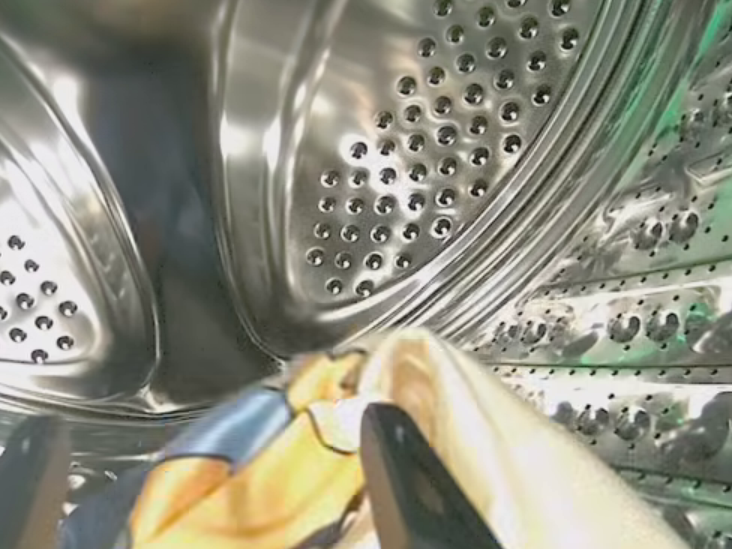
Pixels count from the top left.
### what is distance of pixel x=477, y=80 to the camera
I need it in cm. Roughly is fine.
37 cm

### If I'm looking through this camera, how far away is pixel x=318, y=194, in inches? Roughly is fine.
15 in

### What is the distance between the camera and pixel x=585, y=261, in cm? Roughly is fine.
38 cm

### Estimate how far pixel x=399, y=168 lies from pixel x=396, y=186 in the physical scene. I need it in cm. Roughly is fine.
1 cm

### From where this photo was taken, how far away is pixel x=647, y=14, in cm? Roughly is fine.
36 cm

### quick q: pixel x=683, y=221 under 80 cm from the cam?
yes

